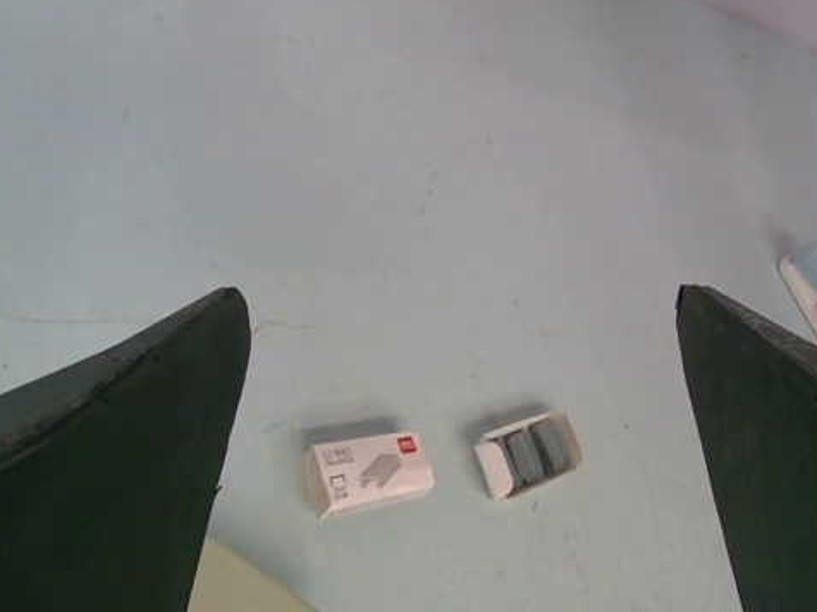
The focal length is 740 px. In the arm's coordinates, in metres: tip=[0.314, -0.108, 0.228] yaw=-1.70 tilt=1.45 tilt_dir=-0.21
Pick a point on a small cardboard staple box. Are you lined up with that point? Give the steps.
Small cardboard staple box: pixel (489, 449)
Going straight down, the gripper lands at: (192, 493)
Offset right in the image: about 0.144 m
Offset up in the image: about 0.034 m
Image right, in the arm's axes = (cos(yaw), sin(yaw)) = (cos(-1.70), sin(-1.70)) = (-0.129, -0.992)
Image up, in the arm's axes = (-sin(yaw), cos(yaw)) = (0.992, -0.129)
Move = offset right * image right + offset up * image up = 0.144 * (-0.129, -0.992) + 0.034 * (0.992, -0.129) = (0.015, -0.147) m
New position = tip + move = (0.314, -0.108) + (0.015, -0.147) = (0.329, -0.255) m
Length of the move = sqrt(0.015^2 + (-0.147)^2) = 0.148 m
Lined up (within 0.02 m)? 0.148 >= 0.02, so no
